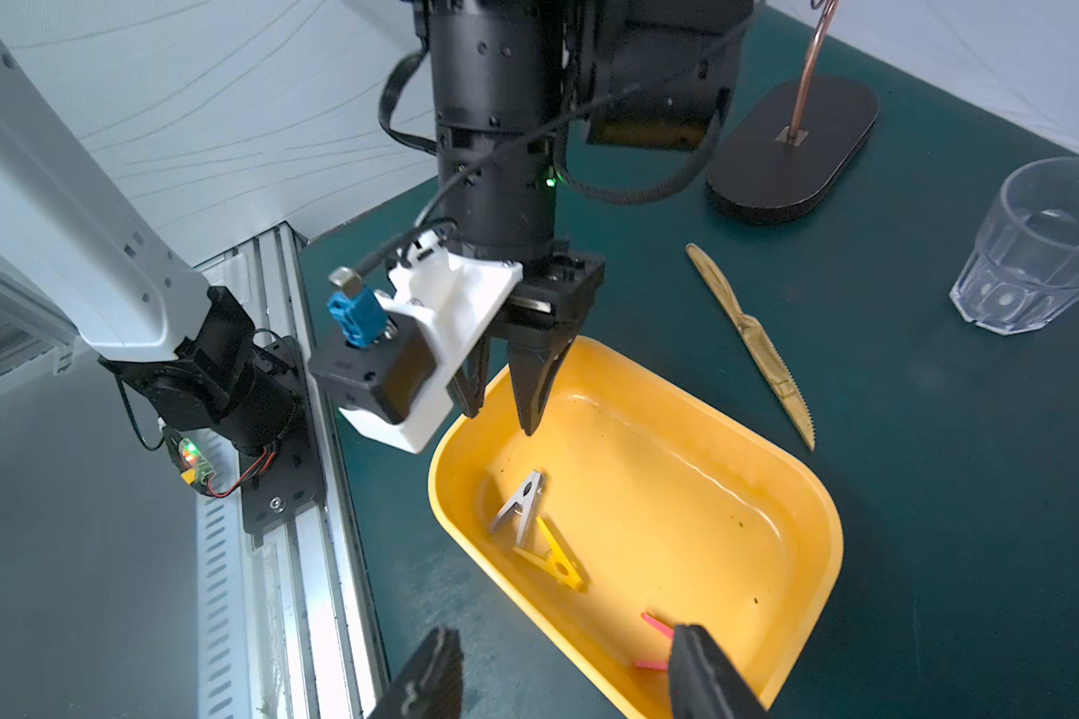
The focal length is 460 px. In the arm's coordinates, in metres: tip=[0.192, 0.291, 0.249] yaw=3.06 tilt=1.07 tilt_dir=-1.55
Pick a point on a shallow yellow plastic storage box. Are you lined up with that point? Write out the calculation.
Shallow yellow plastic storage box: pixel (693, 521)
Where the gripper would land, going straight down: (615, 708)
Offset right in the picture ≈ 0.063 m
Offset up in the picture ≈ 0.112 m
Picture right, in the arm's axes = (cos(yaw), sin(yaw)) = (cos(3.06), sin(3.06)) = (-0.997, 0.082)
Picture up, in the arm's axes = (-sin(yaw), cos(yaw)) = (-0.082, -0.997)
Move = offset right × picture right + offset up × picture up = 0.063 × (-0.997, 0.082) + 0.112 × (-0.082, -0.997) = (-0.072, -0.106) m
Goal = tip + move = (0.192, 0.291) + (-0.072, -0.106) = (0.120, 0.185) m
Distance to move = √((-0.072)² + (-0.106)²) = 0.128 m
Lined up (within 0.02 m)? 0.128 ≥ 0.02, so no
